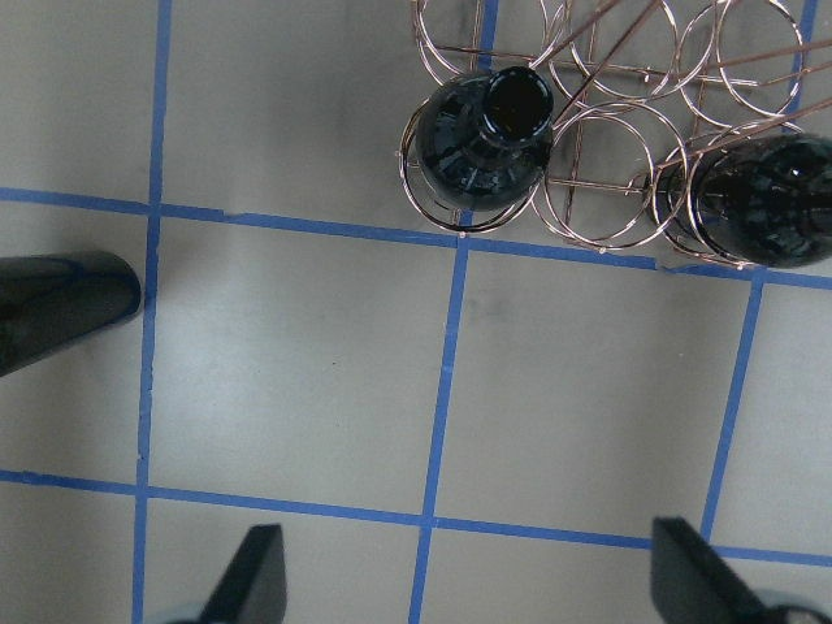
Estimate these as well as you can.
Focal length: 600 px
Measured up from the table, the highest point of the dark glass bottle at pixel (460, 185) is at 10.1 inches.
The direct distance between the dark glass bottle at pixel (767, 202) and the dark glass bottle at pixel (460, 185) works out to 6.2 inches.
